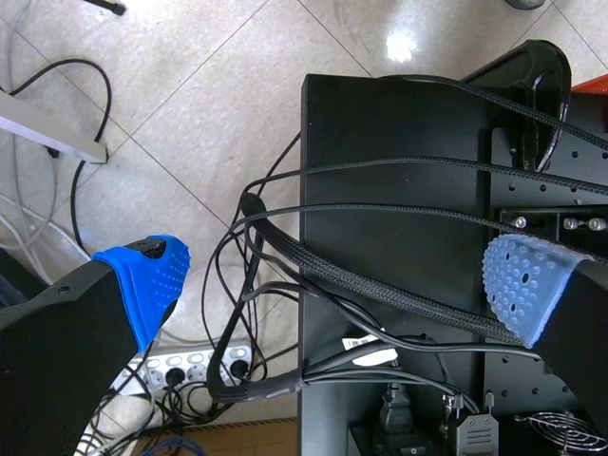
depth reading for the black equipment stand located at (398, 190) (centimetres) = 31.2
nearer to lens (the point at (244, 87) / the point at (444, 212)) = point at (444, 212)
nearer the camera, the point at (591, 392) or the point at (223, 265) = point at (591, 392)
